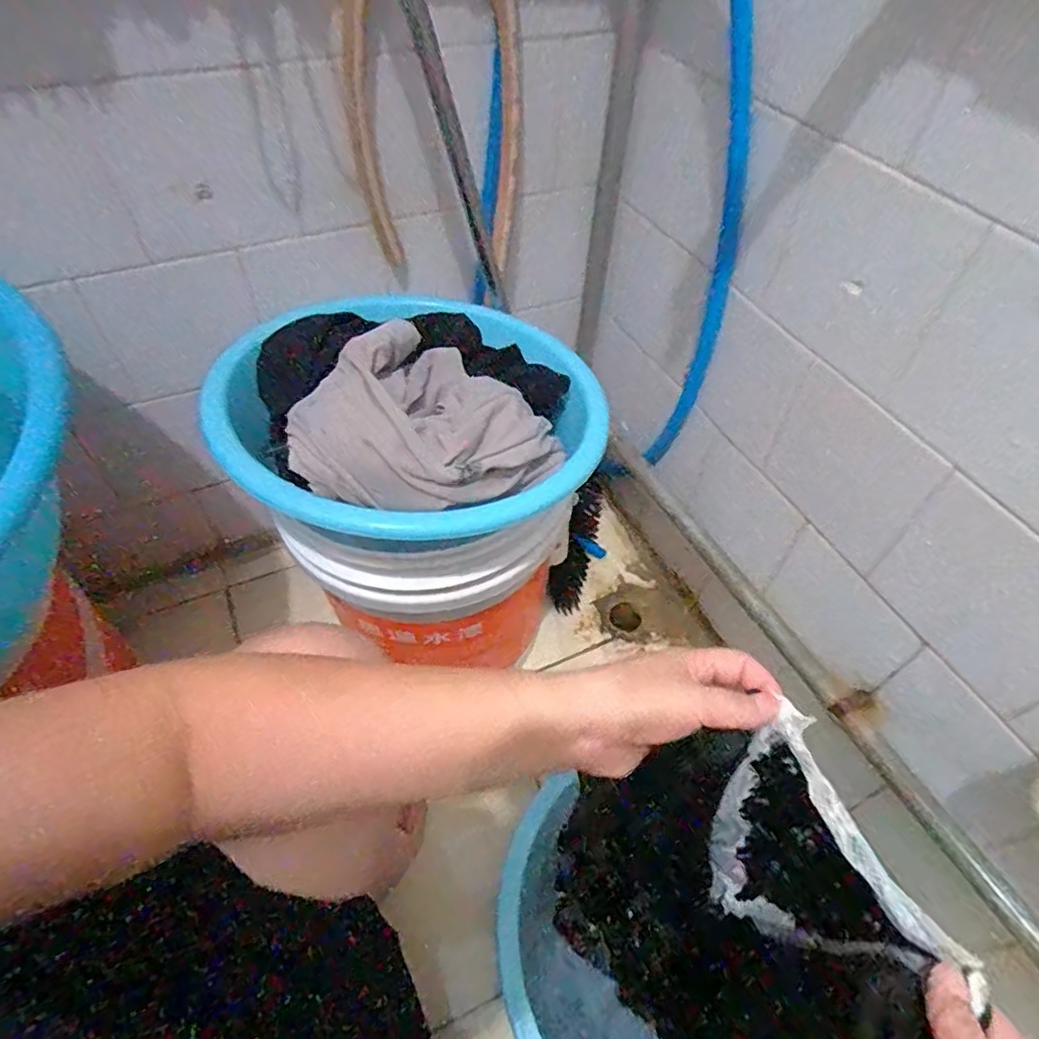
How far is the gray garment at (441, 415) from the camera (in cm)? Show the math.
Endpoints: (287, 448), (563, 448)
Physical size: about 20.9 cm
Size in pixels = 563 - 287 = 276 px
Focal length: about 620 px
Depth = focal length * physical size / size in pixels = 620 * 20.9 / 276 = 46.9 cm
